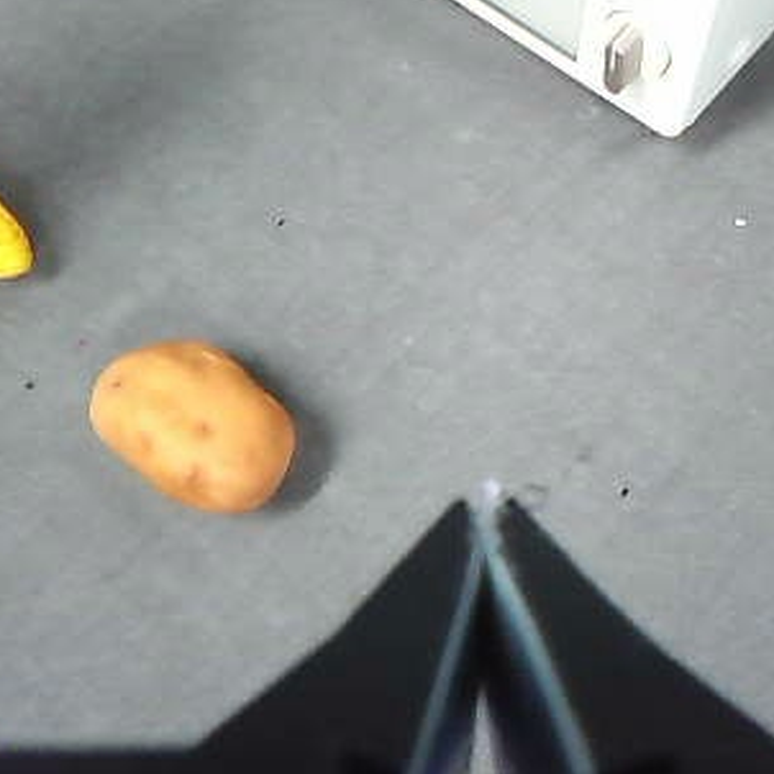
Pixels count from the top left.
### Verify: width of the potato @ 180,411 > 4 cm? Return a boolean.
True

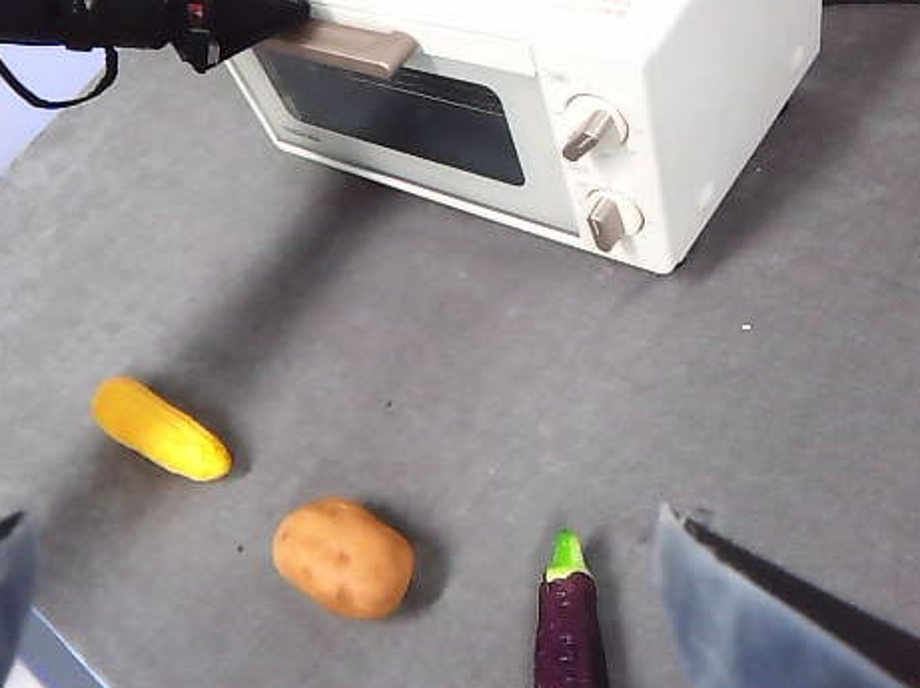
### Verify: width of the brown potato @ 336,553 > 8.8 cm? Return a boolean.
False

